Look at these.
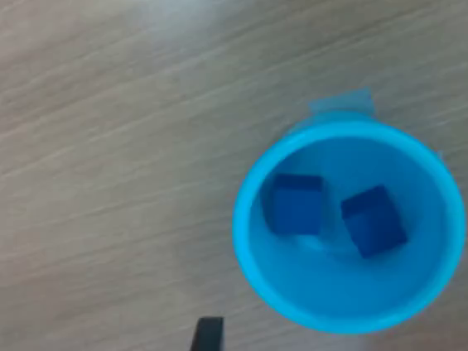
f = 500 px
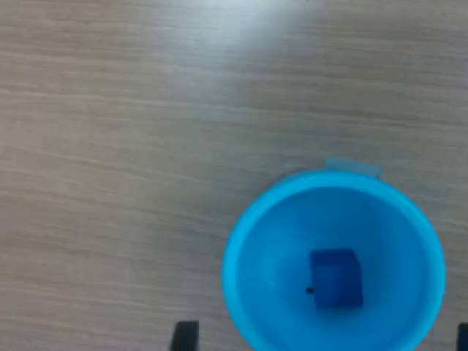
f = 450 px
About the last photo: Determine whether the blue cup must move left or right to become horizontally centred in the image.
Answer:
Left
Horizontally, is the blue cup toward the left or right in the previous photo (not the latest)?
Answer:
Right
